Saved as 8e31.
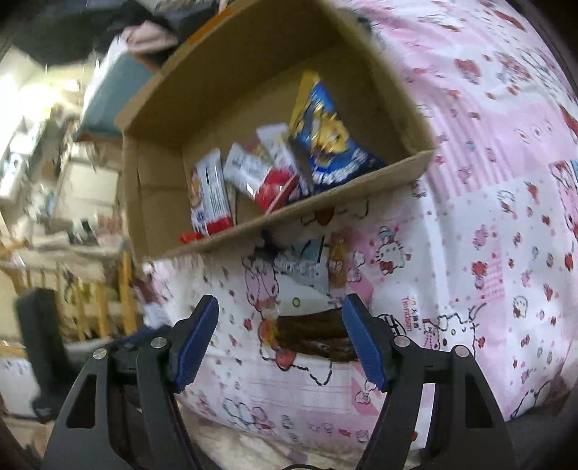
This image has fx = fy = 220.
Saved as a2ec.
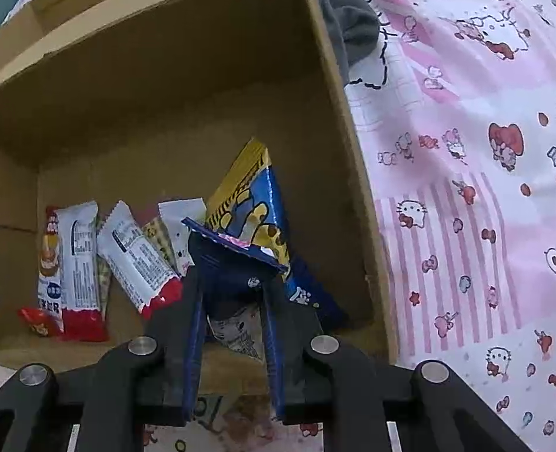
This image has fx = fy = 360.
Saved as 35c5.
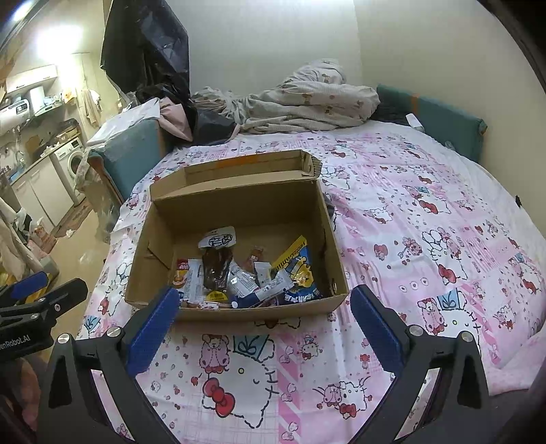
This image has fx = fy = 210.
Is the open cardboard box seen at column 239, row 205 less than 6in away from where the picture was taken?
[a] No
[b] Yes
a
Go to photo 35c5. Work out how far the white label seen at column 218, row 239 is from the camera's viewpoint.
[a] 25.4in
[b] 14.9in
b
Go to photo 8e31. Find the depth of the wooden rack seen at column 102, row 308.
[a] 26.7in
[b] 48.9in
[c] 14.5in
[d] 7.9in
b
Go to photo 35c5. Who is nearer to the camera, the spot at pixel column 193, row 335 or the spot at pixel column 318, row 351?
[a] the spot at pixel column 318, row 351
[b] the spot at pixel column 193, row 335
a
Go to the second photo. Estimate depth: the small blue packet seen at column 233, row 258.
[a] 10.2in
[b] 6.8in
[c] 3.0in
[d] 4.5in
d
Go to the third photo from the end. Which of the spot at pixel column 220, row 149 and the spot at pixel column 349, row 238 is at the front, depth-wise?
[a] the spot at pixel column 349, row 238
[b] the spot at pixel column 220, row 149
a
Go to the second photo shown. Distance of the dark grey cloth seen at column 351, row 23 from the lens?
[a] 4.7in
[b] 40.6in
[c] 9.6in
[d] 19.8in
c
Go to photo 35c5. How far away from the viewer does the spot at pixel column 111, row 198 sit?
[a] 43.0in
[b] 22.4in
b
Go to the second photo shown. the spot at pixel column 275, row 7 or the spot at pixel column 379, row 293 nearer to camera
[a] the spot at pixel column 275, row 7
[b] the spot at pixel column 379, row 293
b
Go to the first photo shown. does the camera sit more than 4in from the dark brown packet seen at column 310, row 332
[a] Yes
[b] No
a
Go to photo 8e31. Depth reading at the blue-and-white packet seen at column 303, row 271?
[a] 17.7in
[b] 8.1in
b
